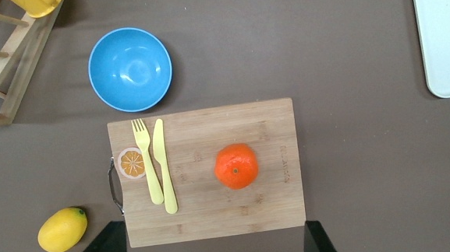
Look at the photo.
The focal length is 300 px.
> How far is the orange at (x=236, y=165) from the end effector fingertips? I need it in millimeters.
Around 315mm to the orange at (x=236, y=165).
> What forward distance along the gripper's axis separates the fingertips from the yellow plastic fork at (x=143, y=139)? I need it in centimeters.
Roughly 36.3cm ahead of the tips.
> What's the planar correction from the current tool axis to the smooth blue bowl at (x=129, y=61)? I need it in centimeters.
Move 17.2cm to the left and 12.0cm up.
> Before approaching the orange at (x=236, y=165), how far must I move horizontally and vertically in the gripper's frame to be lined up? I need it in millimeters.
The gripper should go 12mm to the right and 47mm down.
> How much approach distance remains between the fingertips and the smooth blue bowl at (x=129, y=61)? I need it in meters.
About 0.364m, forward only.
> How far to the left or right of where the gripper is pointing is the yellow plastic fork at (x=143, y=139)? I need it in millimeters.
About 151mm to the left, I think.
